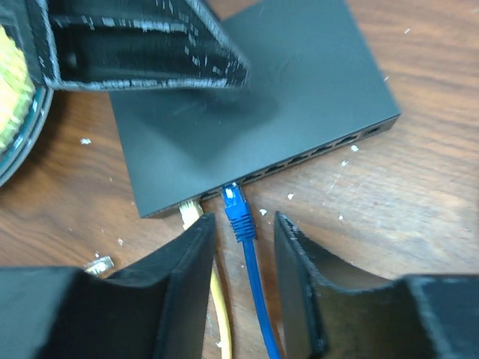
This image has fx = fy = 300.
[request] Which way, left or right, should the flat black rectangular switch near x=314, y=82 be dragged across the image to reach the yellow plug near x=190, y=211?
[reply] left
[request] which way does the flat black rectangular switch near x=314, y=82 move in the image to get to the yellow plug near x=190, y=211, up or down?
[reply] down
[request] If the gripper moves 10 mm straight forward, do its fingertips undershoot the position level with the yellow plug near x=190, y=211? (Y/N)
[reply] Y
